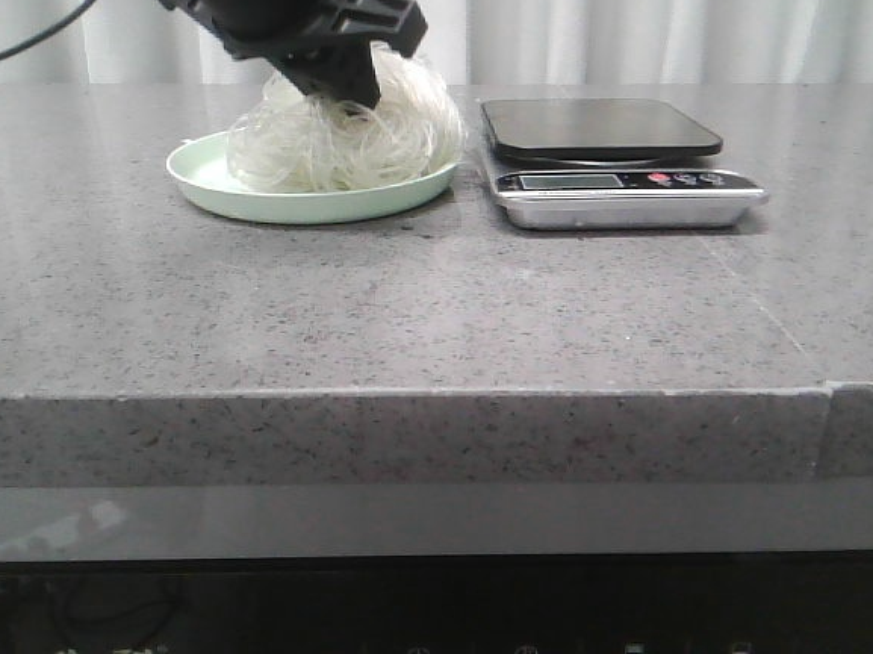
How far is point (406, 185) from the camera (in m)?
0.416
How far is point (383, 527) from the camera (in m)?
0.304
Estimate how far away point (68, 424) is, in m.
0.262
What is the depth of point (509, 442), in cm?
26.7
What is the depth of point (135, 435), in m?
0.264
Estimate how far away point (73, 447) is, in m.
0.266
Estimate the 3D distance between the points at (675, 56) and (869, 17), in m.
0.254
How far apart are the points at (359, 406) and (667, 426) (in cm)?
11.0
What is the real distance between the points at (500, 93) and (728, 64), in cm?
28.0
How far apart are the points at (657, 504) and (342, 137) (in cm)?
25.0
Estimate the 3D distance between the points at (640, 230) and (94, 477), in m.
0.281
